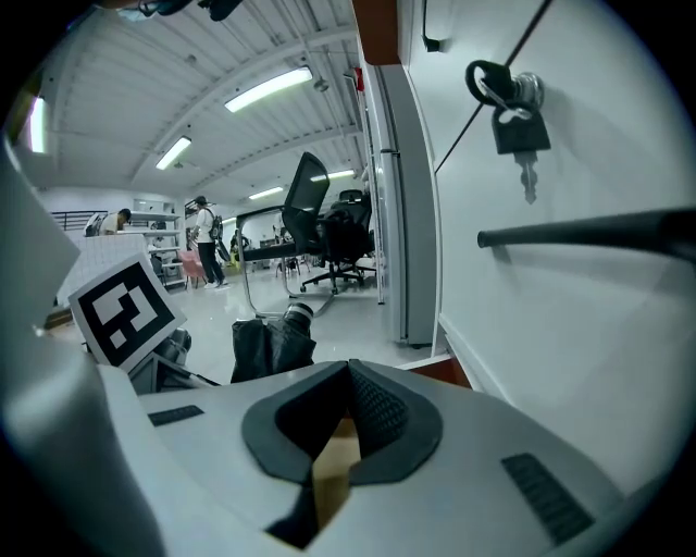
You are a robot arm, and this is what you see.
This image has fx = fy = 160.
Comparing the point at (362, 151) and the point at (374, 306), the smaller distance from the camera belongs to the point at (374, 306).
Comparing the point at (469, 258) and the point at (300, 307), the smaller distance from the camera belongs to the point at (469, 258).
Comparing the point at (408, 297) and the point at (225, 317), the smaller distance from the camera belongs to the point at (408, 297).
distance from the point at (225, 317) to the point at (300, 307) is roughly 114.6 cm
The distance between the lens and the point at (256, 160) is 293.9 cm.
The point at (469, 258) and the point at (408, 297) are 40.5 cm apart.
